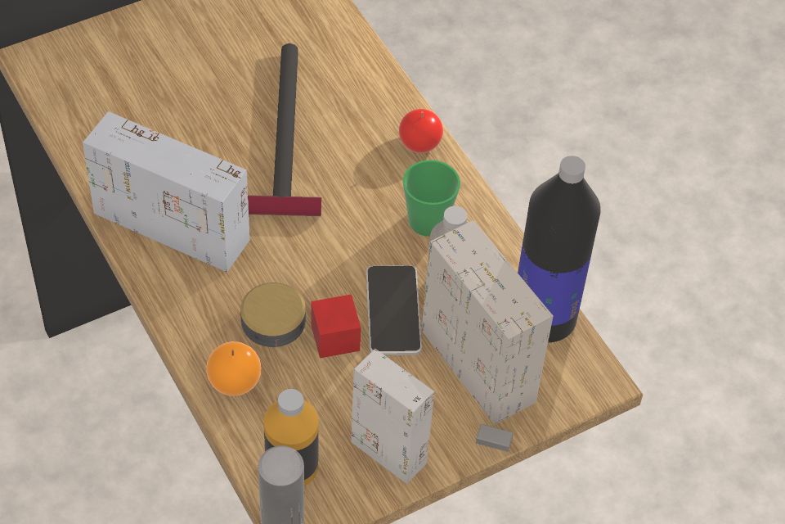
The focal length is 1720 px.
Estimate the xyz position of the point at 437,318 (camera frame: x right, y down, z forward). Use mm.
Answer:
(57, 72, 2198)

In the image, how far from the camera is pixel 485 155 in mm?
3433

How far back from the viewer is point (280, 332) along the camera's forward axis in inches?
87.26

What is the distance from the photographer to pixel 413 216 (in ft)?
7.654

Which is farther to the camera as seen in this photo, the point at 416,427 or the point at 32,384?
the point at 32,384

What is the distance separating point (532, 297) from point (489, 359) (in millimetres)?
100

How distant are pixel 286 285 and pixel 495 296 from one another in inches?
12.97

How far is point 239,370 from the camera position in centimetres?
215.0

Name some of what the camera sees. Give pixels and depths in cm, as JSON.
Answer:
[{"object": "cup", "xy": [429, 193], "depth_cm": 237.3}, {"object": "hammer", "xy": [285, 150], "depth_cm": 241.1}]

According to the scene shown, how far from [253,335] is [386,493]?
280 mm

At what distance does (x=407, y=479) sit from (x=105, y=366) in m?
1.121

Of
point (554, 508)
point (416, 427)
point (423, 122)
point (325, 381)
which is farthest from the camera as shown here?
point (554, 508)

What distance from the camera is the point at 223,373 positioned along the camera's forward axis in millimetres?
2149

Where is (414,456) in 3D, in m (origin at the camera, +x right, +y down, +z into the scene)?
(0.027, 0.237, 2.091)

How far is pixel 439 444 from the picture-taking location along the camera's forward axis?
2.164m

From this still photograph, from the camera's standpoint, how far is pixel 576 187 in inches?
80.76

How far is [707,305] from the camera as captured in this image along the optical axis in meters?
3.233

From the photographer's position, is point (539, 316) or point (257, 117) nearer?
point (539, 316)
